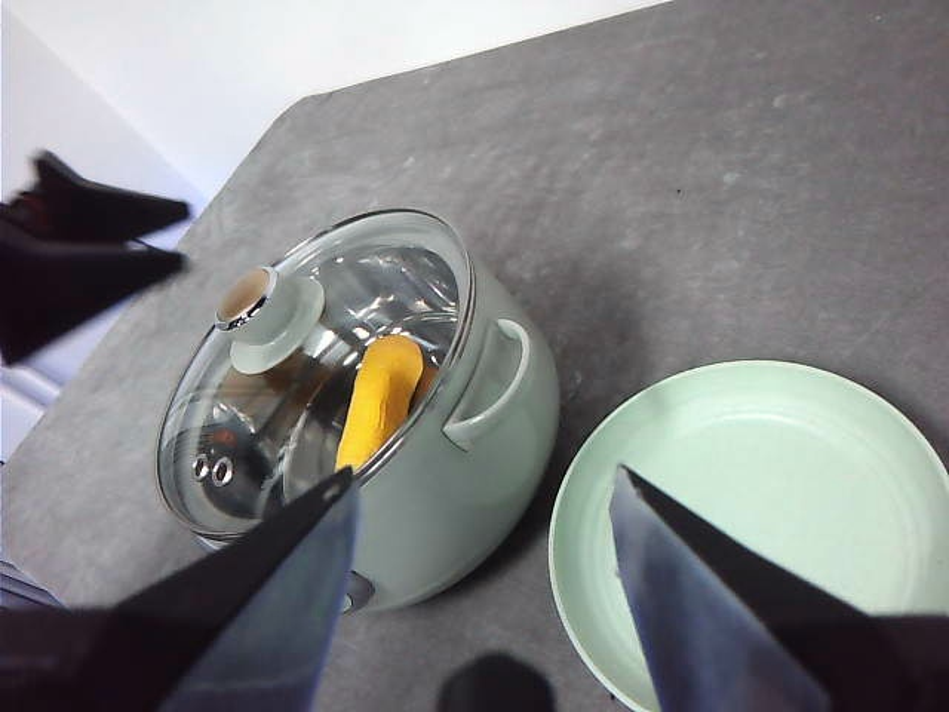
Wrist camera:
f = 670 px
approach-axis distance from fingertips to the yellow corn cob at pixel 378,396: 290 millimetres
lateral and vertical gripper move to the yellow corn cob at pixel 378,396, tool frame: left 71 millimetres and down 116 millimetres
